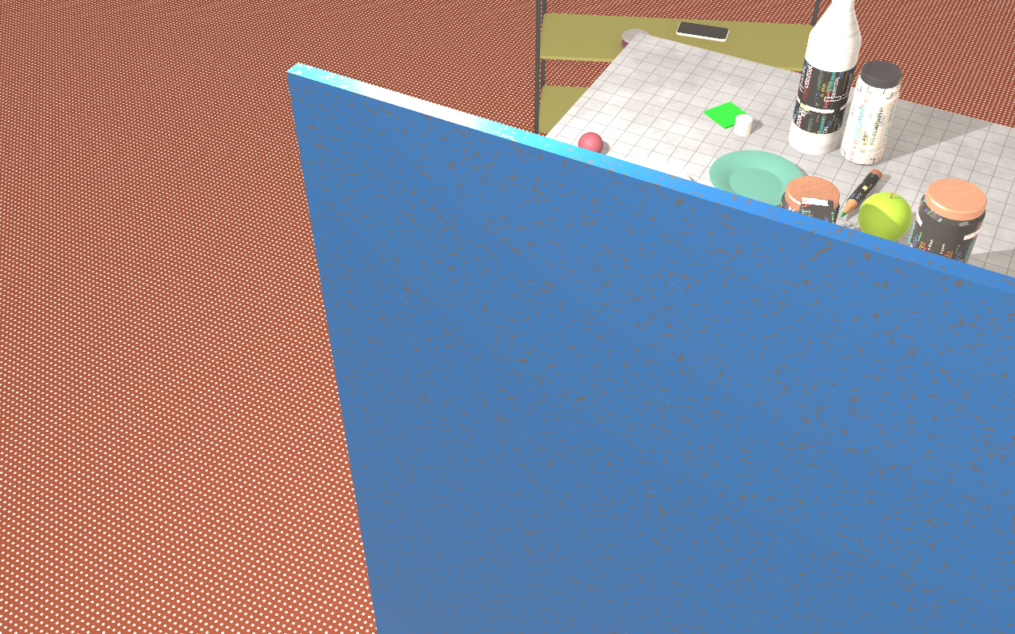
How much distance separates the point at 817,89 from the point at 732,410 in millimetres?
743

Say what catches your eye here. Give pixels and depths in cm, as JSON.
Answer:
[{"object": "cap", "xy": [743, 125], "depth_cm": 177.8}, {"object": "ball", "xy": [591, 142], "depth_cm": 172.3}]

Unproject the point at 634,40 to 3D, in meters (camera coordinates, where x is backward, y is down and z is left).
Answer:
(-2.015, -0.503, -0.231)

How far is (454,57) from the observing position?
12.144 feet

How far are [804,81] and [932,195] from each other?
13.39 inches

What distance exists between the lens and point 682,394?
114.9 centimetres

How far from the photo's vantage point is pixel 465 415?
4.469 feet

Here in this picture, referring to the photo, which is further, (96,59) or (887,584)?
(96,59)

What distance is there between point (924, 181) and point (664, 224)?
0.854 meters

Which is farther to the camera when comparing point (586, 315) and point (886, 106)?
point (886, 106)

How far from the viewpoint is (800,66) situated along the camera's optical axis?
3150 millimetres

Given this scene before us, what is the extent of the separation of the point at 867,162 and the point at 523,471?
0.772 meters

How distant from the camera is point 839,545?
1.177 metres

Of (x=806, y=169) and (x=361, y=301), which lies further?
(x=806, y=169)

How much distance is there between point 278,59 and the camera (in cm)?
369.6

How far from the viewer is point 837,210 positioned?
4.875ft

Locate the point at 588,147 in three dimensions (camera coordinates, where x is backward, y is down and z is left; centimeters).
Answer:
(-172.5, -26.3, -12.6)

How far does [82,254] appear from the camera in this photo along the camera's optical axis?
9.758ft
